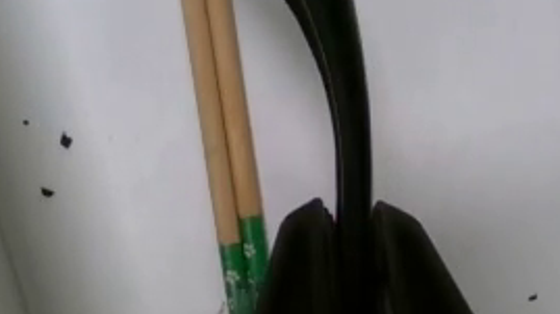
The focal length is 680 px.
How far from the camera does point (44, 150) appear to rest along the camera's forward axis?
0.689ft

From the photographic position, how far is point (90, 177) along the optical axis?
21.1 cm

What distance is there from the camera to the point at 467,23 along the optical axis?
0.694 ft

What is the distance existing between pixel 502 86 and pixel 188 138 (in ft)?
0.32

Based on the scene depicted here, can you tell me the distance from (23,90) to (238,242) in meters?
0.08

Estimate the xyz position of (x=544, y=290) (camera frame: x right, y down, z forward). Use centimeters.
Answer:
(8.2, 4.2, 20.7)

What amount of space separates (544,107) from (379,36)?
5.6 cm

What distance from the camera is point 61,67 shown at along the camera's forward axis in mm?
211

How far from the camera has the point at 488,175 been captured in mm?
209

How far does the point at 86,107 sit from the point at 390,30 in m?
0.10

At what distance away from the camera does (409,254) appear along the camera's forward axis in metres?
0.10

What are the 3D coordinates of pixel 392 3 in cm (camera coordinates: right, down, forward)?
(3.4, -4.6, 21.1)

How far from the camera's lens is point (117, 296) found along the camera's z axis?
21.1 centimetres

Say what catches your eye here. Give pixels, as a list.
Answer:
- black spoon (332, 57)

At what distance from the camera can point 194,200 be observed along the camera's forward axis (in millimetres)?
209
